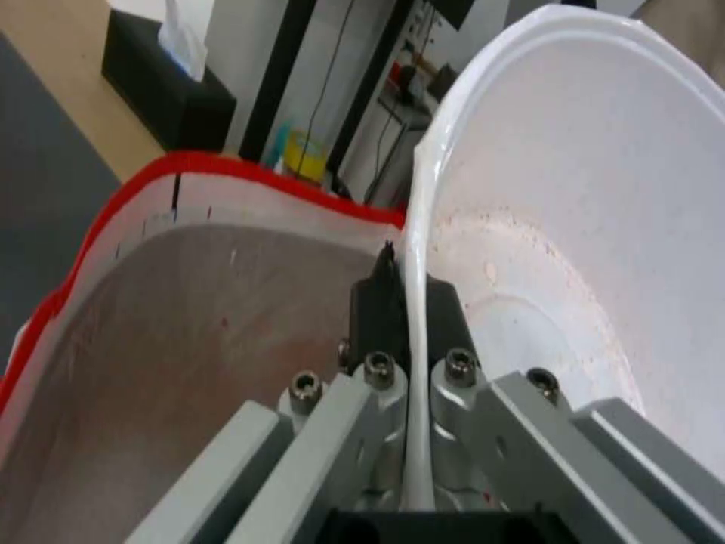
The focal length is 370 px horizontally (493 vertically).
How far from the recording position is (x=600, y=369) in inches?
8.13

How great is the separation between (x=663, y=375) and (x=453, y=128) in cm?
17.5

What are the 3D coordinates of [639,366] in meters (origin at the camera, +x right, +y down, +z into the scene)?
(0.159, 0.041, 0.209)

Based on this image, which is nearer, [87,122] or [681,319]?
[681,319]

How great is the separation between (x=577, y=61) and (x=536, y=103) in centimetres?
2.0

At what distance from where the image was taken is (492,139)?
179mm

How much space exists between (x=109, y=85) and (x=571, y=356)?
823mm

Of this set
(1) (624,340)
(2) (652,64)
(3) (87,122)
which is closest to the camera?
(2) (652,64)

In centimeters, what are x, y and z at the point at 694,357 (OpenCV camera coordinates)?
(17.9, 3.5, 19.5)

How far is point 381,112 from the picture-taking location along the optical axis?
1.604 meters

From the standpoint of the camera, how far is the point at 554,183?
7.88 inches

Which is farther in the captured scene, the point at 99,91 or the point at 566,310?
the point at 99,91

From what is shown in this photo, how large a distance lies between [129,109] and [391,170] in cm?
134.3

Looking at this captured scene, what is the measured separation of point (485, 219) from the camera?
0.201 m

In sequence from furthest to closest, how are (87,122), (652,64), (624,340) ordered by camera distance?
(87,122) > (624,340) > (652,64)

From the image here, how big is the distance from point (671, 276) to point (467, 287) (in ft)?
0.376

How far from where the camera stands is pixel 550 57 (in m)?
0.161

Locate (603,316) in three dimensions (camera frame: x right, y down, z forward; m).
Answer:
(0.142, 0.020, 0.214)

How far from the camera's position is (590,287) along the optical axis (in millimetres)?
214

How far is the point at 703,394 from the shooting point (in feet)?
0.633

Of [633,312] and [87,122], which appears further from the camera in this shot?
[87,122]

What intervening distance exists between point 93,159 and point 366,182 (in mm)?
1287

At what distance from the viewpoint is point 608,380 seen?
206mm
